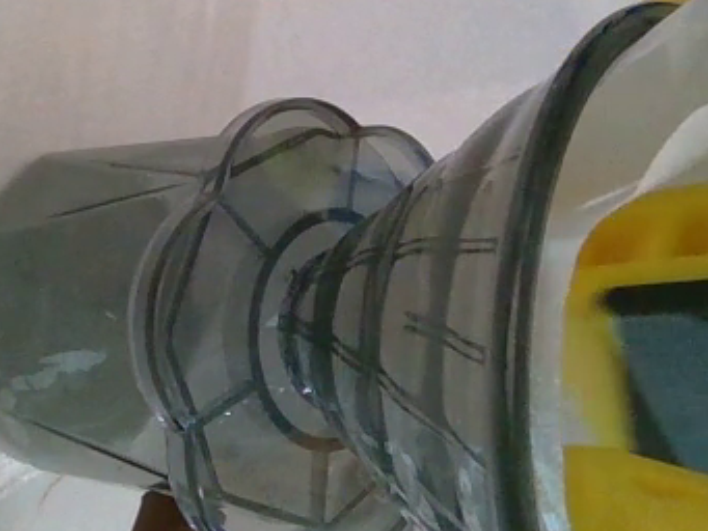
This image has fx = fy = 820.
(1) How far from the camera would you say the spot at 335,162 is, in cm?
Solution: 17.3 cm
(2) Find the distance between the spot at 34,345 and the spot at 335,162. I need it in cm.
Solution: 7.9 cm
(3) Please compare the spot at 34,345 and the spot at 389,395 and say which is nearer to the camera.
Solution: the spot at 389,395
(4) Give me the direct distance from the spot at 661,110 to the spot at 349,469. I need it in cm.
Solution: 10.0 cm
